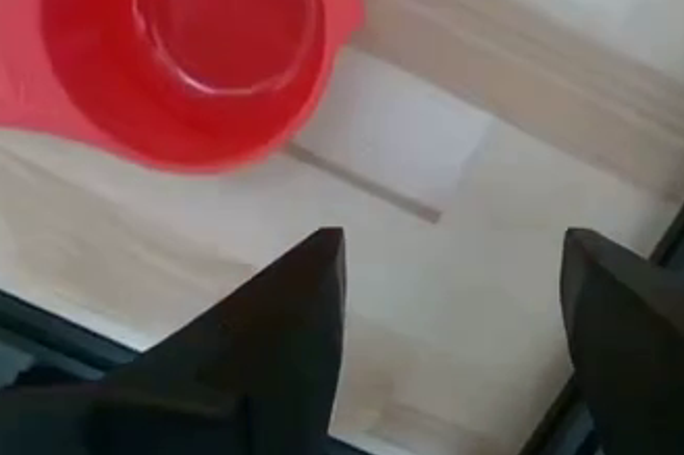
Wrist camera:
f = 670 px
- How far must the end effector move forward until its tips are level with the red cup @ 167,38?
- About 11.6 centimetres, forward only.
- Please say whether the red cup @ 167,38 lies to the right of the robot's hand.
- No
